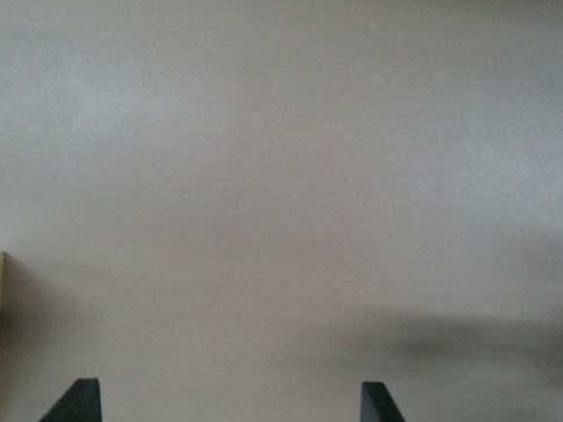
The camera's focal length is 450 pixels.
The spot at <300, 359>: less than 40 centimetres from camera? no
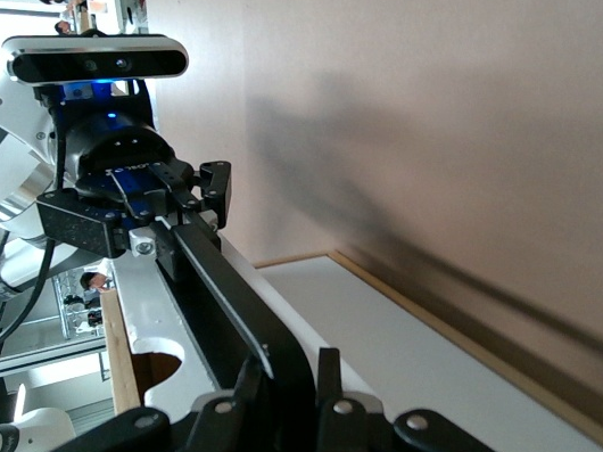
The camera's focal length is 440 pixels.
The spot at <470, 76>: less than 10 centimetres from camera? no
